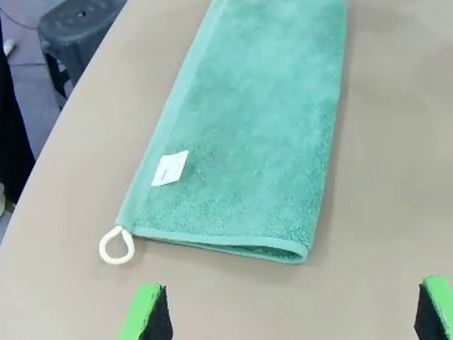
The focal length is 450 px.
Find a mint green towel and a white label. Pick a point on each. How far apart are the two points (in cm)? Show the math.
Mint green towel: at (251, 104), depth: about 43.5 cm
White label: at (171, 165), depth: about 39.4 cm
Gap across the image: about 9.0 cm
Depth gap = 43.5 - 39.4 = 4.1 cm
Distance = sqrt(gap across the image^2 + depth gap^2) = sqrt(9.0^2 + 4.1^2) = 9.9 cm
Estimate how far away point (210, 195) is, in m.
0.379
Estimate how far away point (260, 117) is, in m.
0.425
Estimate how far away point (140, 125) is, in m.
0.424
